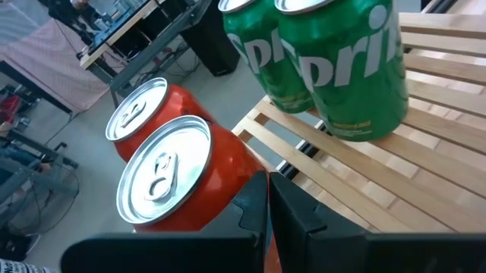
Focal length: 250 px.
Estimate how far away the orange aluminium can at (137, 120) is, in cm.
16.1
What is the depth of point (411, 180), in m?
0.165
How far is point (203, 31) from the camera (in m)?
2.051
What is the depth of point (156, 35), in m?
2.546
